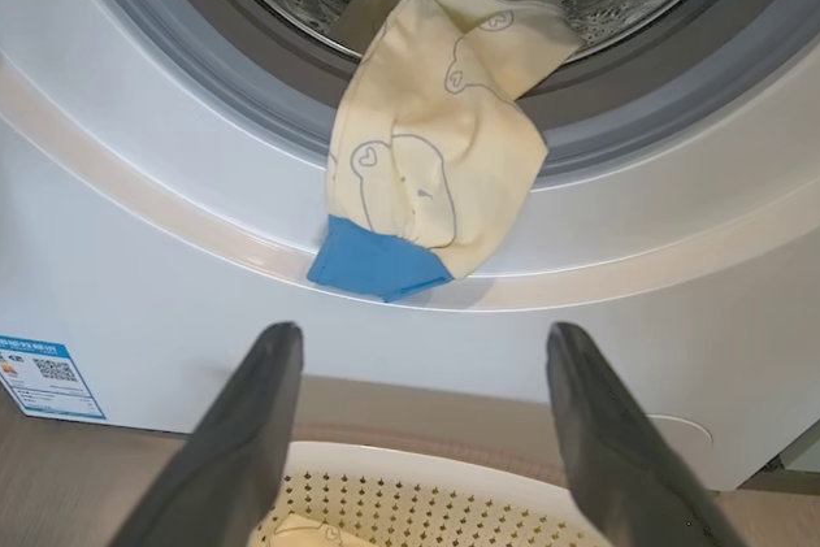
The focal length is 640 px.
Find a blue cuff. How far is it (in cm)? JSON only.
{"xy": [372, 264], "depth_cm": 32.8}
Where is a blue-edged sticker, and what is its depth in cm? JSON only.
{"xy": [37, 372], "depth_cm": 46.2}
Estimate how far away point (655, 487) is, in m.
0.07
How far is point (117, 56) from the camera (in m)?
0.28
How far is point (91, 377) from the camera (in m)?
0.46
